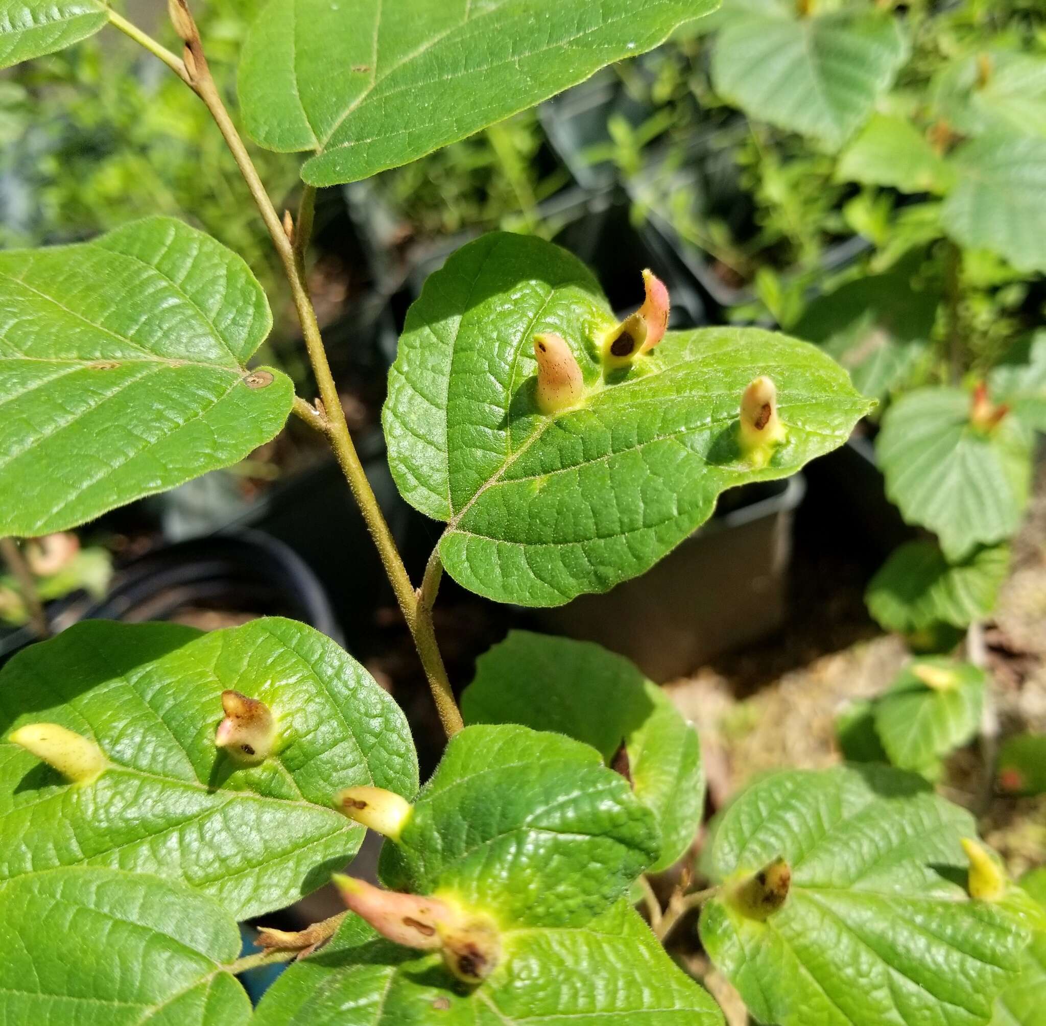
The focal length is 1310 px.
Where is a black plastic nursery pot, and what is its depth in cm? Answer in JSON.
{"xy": [698, 589], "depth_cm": 46.3}
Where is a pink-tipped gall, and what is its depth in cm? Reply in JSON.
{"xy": [639, 325], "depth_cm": 23.4}
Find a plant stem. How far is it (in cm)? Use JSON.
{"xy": [953, 310], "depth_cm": 38.4}
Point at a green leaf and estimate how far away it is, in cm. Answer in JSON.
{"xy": [592, 451], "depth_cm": 22.9}
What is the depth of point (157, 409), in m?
0.22
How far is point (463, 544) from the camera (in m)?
0.23
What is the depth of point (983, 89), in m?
0.38
